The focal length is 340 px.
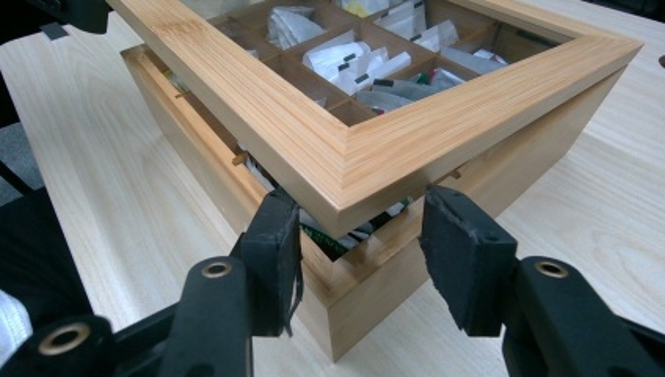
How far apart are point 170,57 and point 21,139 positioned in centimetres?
152.4

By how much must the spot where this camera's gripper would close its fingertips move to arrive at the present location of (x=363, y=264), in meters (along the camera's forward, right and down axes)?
(0.009, 0.002, 0.021)

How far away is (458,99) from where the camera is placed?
0.122 meters

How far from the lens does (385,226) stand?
0.123 metres

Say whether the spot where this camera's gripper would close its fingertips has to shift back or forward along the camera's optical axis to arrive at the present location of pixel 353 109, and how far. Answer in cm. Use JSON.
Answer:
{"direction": "forward", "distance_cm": 7.0}

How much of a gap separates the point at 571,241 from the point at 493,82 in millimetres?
133

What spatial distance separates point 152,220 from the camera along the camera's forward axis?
22.8 centimetres

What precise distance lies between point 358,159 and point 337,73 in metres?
0.143

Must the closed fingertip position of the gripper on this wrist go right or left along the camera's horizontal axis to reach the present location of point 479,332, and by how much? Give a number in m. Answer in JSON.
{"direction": "right", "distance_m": 0.024}

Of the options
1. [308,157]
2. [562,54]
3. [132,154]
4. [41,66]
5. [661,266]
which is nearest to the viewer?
[308,157]

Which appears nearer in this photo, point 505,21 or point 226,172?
point 226,172

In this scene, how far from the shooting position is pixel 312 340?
0.176 metres

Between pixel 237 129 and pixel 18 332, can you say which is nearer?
pixel 237 129

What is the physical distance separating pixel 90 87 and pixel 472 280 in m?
0.397

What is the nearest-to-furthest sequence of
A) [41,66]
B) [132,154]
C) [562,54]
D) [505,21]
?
[562,54]
[505,21]
[132,154]
[41,66]

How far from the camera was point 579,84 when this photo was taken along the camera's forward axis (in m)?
0.160

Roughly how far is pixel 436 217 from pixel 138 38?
1.461ft

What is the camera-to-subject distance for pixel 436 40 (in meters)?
0.253

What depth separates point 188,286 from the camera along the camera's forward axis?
62 millimetres

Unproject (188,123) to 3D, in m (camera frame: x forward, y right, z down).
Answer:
(0.177, -0.075, -0.034)

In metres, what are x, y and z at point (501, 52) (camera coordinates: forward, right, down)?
(0.241, 0.120, -0.096)

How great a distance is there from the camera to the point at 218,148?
0.533 ft

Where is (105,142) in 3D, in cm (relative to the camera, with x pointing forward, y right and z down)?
(28.2, -18.8, -3.8)

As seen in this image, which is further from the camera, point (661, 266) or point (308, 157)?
point (661, 266)

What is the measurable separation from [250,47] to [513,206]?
0.213 m

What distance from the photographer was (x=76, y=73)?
35.5cm

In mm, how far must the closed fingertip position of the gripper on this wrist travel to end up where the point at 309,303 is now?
49
